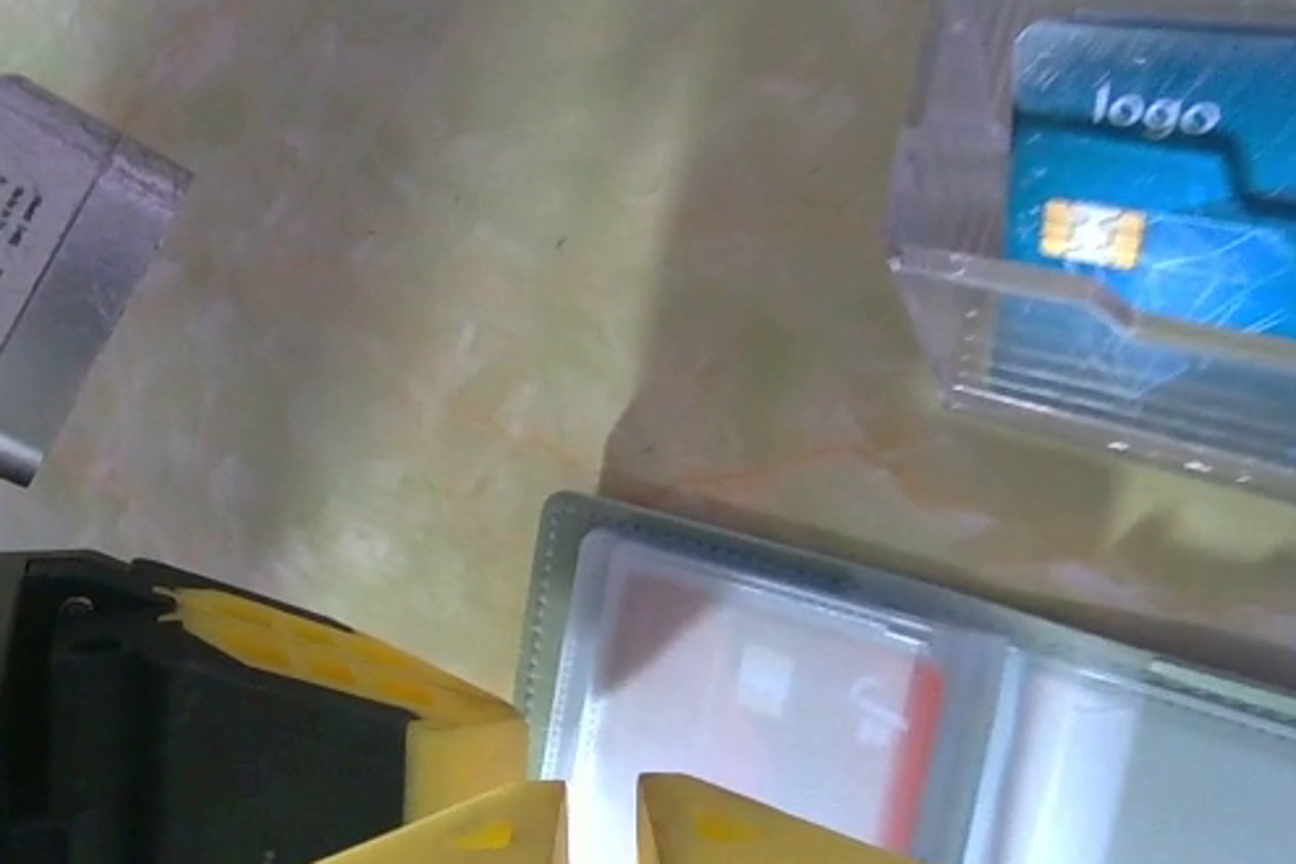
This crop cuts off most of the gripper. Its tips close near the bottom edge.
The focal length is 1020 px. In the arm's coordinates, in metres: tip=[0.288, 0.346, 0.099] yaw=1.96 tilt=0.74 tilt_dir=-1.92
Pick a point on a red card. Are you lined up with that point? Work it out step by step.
Red card: pixel (786, 702)
Where the gripper would land if lowered straight down: (873, 681)
Error right in the image: about -0.014 m
Error up in the image: about -0.004 m
Image right, in the arm's axes = (cos(yaw), sin(yaw)) = (cos(1.96), sin(1.96)) = (-0.379, 0.925)
Image up, in the arm's axes = (-sin(yaw), cos(yaw)) = (-0.925, -0.379)
Move = error right * image right + error up * image up = -0.014 * (-0.379, 0.925) + (-0.004) * (-0.925, -0.379) = (0.009, -0.011) m
Target = tip + move = (0.288, 0.346) + (0.009, -0.011) = (0.297, 0.335) m
Distance to move = sqrt(0.009^2 + (-0.011)^2) = 0.014 m
Lined up (within 0.02 m)? 0.014 < 0.02, so yes
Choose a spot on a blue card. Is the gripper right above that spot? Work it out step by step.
Blue card: pixel (1231, 192)
Where the gripper would land if lowered straight down: (873, 681)
Error right in the image: about 0.049 m
Error up in the image: about 0.060 m
Image right, in the arm's axes = (cos(yaw), sin(yaw)) = (cos(1.96), sin(1.96)) = (-0.379, 0.925)
Image up, in the arm's axes = (-sin(yaw), cos(yaw)) = (-0.925, -0.379)
Move = error right * image right + error up * image up = 0.049 * (-0.379, 0.925) + 0.060 * (-0.925, -0.379) = (-0.074, 0.023) m
Target = tip + move = (0.288, 0.346) + (-0.074, 0.023) = (0.214, 0.369) m
Distance to move = sqrt((-0.074)^2 + 0.023^2) = 0.077 m
Lined up (within 0.02 m)? 0.077 >= 0.02, so no
